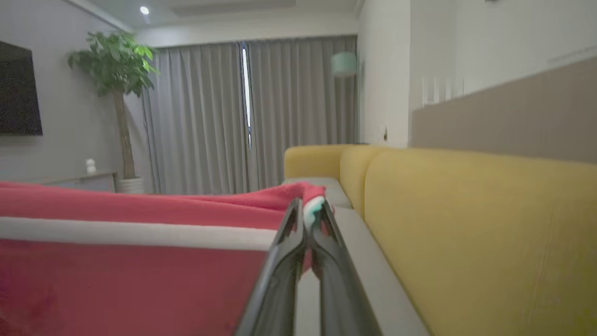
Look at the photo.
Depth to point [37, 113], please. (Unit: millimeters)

2144 mm.

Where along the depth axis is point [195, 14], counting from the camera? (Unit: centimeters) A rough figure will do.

327 cm.

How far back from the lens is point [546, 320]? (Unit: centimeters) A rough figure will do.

29 cm.

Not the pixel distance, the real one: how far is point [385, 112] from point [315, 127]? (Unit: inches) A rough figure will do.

58 in.

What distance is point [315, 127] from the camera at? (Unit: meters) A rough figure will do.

3.47 m.

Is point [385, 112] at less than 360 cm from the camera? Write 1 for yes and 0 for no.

1

